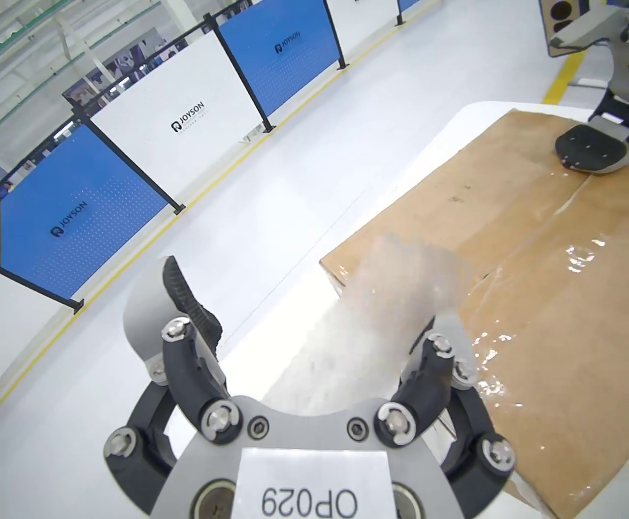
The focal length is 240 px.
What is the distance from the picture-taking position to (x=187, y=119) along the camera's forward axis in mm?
2260

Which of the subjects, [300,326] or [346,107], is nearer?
[300,326]

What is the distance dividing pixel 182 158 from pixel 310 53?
6.391 feet

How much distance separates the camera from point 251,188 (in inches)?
84.62

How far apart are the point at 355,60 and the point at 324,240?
9.860ft

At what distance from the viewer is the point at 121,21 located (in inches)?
139.12

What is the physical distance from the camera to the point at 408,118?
1750mm

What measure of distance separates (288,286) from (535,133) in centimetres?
117.7

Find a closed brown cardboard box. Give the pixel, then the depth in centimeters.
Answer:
[515,220], 19.2 centimeters

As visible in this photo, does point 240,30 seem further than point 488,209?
Yes

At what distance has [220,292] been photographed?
5.026ft

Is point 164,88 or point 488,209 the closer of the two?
point 488,209

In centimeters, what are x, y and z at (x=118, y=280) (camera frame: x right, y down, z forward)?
(-182.1, 15.4, 222.2)

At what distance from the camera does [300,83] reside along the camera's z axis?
2764 mm

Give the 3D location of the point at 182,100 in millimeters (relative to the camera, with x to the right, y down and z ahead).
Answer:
(-1180, -1576, 2161)

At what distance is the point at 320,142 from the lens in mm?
2102

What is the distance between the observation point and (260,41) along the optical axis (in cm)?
231.5

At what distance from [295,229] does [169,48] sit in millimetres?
2155
